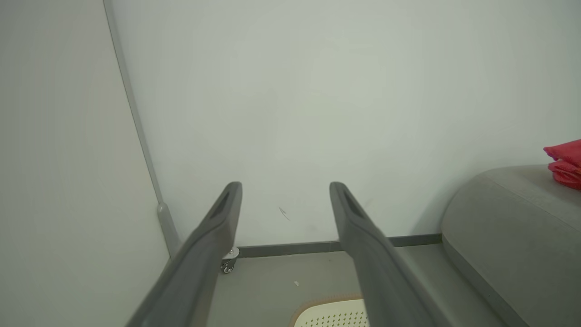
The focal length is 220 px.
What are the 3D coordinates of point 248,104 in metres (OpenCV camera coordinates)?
(-0.102, -0.124, 0.518)

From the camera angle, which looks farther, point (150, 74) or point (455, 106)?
point (455, 106)

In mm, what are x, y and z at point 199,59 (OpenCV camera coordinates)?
(-196, -209, 467)

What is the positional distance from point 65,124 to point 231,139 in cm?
30.3

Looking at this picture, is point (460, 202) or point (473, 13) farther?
point (460, 202)

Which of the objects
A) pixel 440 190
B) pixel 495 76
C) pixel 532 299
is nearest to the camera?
pixel 532 299

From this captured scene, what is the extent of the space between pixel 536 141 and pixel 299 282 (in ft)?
2.684

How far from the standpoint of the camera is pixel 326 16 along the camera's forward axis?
1.500 feet

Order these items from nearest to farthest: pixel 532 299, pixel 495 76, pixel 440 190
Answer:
pixel 532 299, pixel 495 76, pixel 440 190

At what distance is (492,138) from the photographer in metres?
0.612

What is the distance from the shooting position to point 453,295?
0.589m

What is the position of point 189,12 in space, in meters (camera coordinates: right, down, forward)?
(-0.203, -0.289, 0.430)

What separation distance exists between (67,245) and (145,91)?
32.5 centimetres

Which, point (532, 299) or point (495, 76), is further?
point (495, 76)

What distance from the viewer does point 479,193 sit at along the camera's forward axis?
56.3 centimetres

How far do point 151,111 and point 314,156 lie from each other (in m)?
0.405

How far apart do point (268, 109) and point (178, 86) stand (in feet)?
0.671

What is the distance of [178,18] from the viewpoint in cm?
43.1

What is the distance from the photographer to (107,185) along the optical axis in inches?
15.70

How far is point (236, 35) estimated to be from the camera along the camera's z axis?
45.6cm

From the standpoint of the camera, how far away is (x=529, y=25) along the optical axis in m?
0.491

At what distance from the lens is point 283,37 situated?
466 mm

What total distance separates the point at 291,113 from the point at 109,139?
37.5cm
